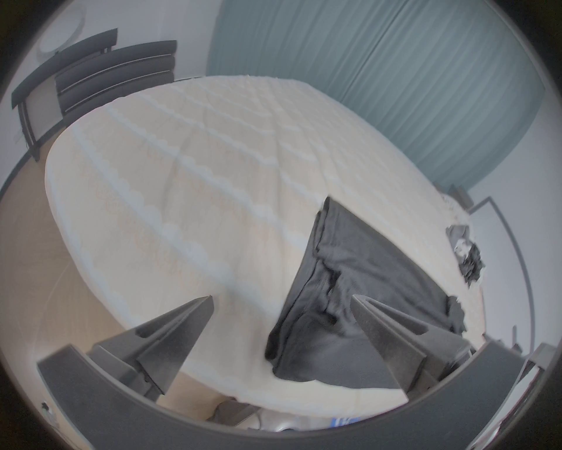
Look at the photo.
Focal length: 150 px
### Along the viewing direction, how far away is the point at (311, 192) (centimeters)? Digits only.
21.7

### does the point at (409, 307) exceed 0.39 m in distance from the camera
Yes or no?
No.

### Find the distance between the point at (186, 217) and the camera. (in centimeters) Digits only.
12.9

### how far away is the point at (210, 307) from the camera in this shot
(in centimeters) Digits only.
9.3

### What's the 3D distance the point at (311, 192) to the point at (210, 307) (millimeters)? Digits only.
188

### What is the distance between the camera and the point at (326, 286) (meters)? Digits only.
0.144

